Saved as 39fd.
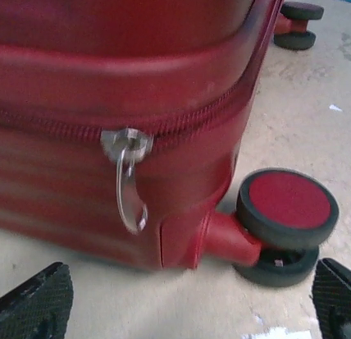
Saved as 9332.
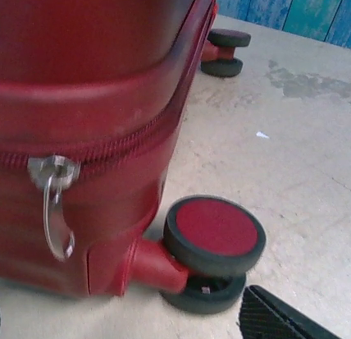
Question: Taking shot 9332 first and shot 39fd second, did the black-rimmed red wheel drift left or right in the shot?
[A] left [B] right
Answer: [B]

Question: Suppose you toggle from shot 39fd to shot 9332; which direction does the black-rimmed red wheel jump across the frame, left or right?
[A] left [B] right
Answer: [A]

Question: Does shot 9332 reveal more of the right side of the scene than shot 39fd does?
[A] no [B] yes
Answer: [B]

